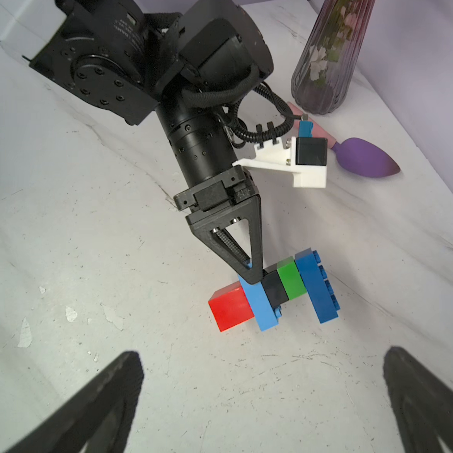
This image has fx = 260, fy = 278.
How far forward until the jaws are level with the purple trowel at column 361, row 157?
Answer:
37.1 cm
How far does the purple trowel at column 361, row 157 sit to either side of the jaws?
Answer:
right: 16.6 cm
